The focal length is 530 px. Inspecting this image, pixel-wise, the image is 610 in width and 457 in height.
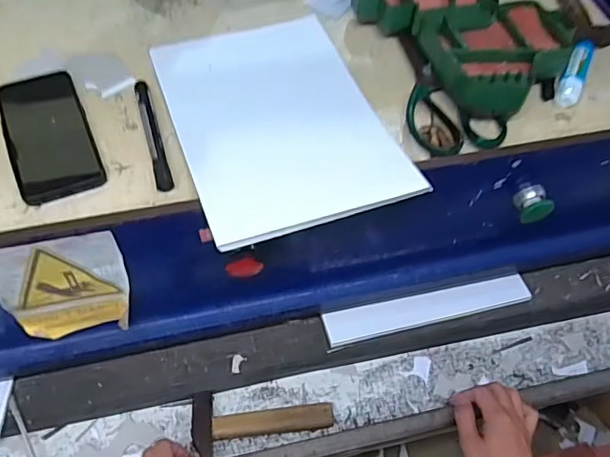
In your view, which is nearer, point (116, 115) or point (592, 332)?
point (116, 115)

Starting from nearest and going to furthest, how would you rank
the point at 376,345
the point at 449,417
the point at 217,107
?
the point at 217,107, the point at 449,417, the point at 376,345

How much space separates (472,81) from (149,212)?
1.107ft

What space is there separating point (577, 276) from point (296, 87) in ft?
1.58

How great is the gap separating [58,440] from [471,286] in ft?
1.91

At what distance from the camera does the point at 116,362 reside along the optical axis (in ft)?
2.14

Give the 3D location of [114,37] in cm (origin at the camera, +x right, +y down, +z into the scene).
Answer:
(-21.4, -21.3, 62.4)

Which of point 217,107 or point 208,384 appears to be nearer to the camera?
point 217,107

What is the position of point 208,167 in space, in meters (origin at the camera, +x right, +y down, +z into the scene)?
(-0.090, -0.055, 0.507)

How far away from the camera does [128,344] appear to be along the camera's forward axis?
0.60m

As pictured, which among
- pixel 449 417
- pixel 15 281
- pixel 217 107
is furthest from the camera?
pixel 449 417

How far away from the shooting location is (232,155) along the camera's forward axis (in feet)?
1.71

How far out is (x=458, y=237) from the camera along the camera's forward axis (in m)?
0.64

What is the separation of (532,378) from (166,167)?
532 millimetres

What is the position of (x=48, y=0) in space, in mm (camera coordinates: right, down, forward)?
(-304, -267, 659)

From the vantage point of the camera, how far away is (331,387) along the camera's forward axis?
0.67m

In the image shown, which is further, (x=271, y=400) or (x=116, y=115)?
(x=271, y=400)

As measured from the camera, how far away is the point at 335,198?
0.49 metres

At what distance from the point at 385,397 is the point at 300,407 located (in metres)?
0.11

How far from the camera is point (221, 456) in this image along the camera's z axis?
0.62 m

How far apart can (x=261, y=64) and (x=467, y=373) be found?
0.46 meters

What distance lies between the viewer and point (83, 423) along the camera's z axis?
632mm

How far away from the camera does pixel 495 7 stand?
627 millimetres
